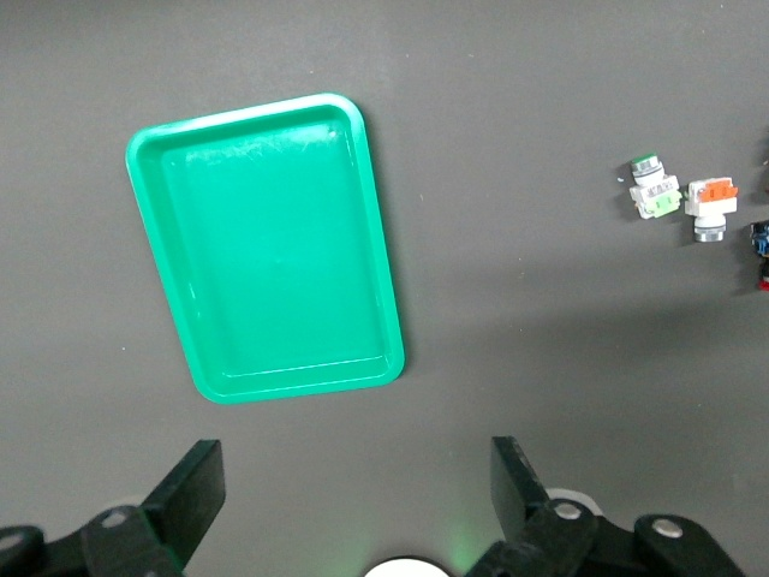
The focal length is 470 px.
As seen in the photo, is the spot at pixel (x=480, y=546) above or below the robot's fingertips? below
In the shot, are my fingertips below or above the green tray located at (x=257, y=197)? below
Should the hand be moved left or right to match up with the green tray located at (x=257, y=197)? left
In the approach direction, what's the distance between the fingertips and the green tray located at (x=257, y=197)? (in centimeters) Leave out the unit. 38.4
